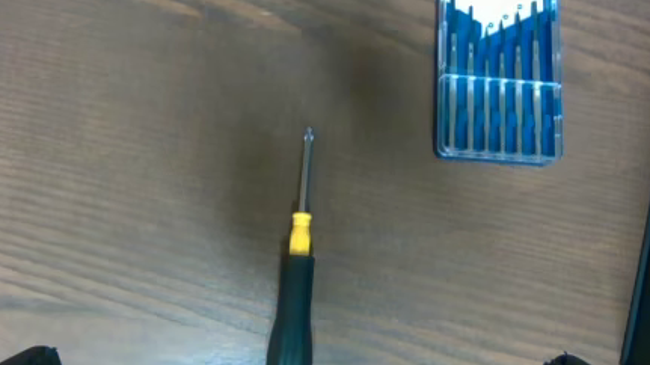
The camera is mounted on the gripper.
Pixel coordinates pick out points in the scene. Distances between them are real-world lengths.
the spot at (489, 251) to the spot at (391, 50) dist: 133 mm
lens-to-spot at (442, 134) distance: 287 mm
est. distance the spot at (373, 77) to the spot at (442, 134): 54 mm
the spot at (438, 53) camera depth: 300 mm
